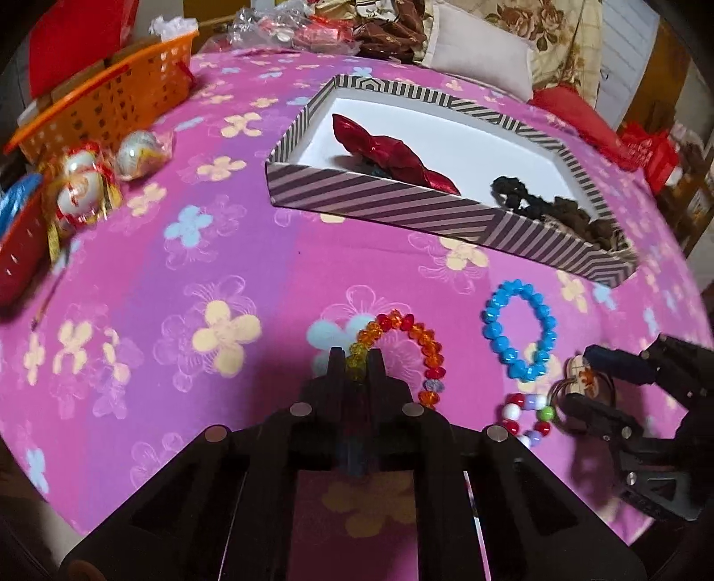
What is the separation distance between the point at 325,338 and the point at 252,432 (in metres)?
0.069

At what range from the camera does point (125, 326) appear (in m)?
0.122

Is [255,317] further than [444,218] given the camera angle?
No

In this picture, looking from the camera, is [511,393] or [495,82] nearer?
[511,393]

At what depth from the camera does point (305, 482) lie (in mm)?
99

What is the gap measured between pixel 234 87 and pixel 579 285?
20.53 inches

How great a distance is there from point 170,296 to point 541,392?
0.228 metres

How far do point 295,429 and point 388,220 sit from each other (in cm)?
14.1

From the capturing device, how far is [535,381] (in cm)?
13.2

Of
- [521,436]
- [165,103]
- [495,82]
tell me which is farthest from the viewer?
[495,82]

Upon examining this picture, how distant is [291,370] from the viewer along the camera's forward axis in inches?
4.94

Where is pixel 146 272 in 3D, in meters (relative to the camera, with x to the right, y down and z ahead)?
(-0.135, -0.013, 0.143)

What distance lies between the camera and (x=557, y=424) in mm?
118

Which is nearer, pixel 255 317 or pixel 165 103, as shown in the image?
pixel 255 317

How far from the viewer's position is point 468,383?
0.130 metres

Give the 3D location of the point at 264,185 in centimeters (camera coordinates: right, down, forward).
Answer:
(-6.7, -8.1, 19.1)

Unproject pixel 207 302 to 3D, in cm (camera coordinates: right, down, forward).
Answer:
(-8.1, 0.6, 13.8)

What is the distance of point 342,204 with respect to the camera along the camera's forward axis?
170mm

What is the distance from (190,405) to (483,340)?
0.161 m

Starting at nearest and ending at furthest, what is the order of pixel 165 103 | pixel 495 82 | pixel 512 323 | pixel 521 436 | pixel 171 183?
pixel 521 436
pixel 512 323
pixel 171 183
pixel 165 103
pixel 495 82

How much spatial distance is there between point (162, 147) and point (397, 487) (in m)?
0.326

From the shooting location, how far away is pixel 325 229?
173 mm

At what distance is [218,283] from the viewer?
145mm
